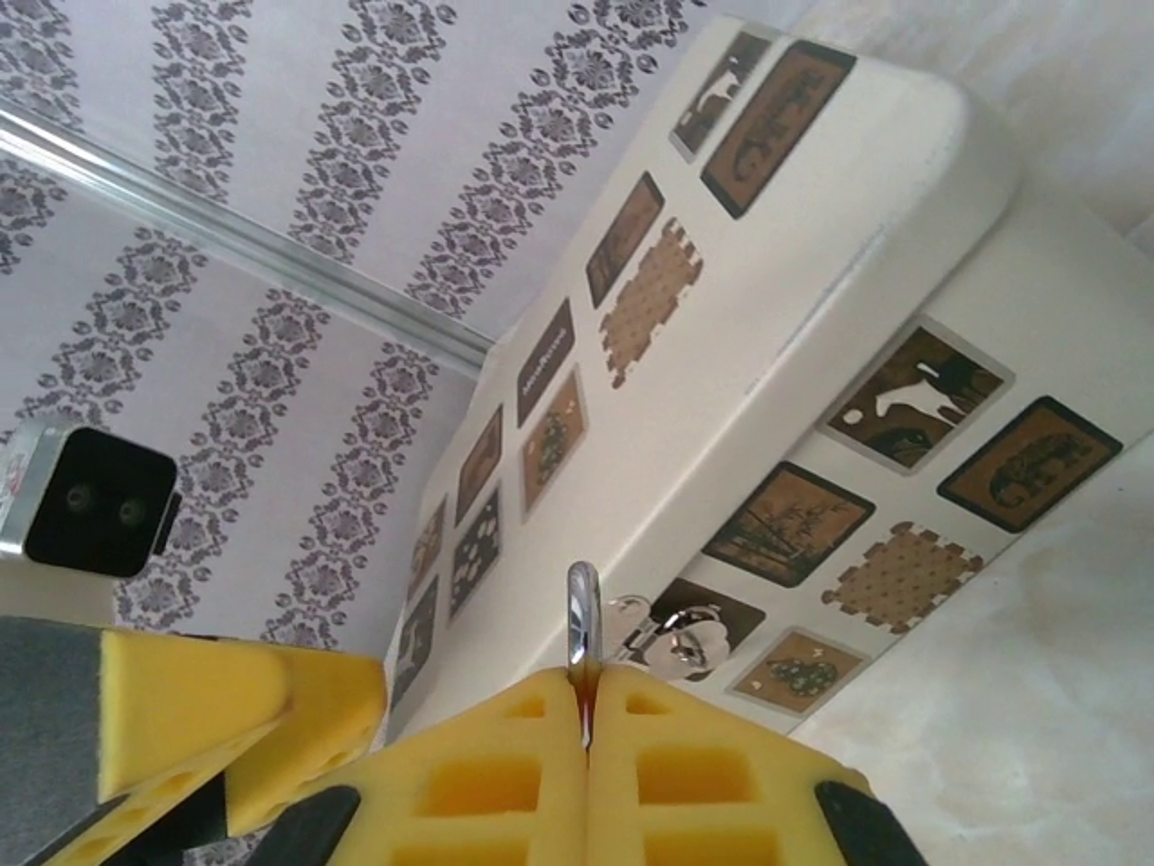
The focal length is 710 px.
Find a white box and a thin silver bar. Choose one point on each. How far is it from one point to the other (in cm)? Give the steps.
White box: pixel (895, 350), depth ≈ 12.8 cm
Thin silver bar: pixel (58, 152), depth ≈ 68.6 cm
Offset in the image plane ≈ 62.5 cm
Depth offset = 68.6 - 12.8 = 55.8 cm
Straight-line distance = sqrt(offset in the image plane^2 + depth offset^2) = sqrt(62.5^2 + 55.8^2) = 83.8 cm
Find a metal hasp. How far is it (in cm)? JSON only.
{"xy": [586, 659], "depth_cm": 8.8}
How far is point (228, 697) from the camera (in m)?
0.15
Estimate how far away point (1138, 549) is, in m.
0.14
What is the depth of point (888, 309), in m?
0.12
